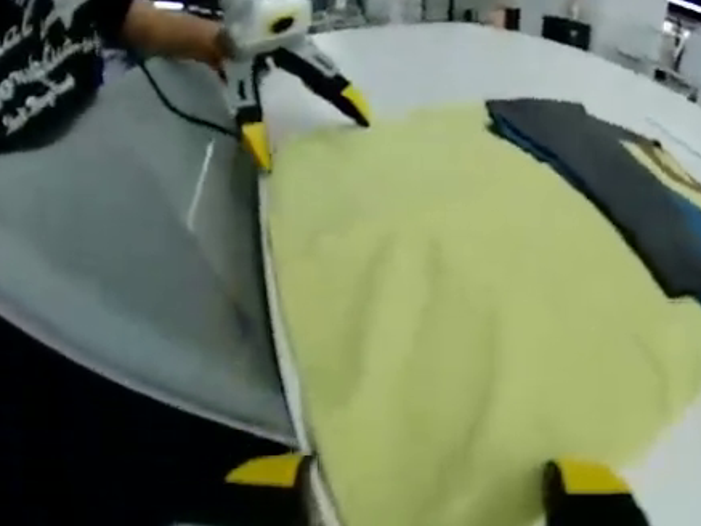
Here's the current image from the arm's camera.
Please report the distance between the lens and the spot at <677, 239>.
15.4 cm

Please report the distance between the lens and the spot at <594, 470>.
6.9 cm

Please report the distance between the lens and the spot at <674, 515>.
5.6 cm

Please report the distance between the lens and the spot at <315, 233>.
20.7 cm

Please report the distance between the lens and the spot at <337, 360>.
14.1 cm

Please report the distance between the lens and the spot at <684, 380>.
9.5 cm

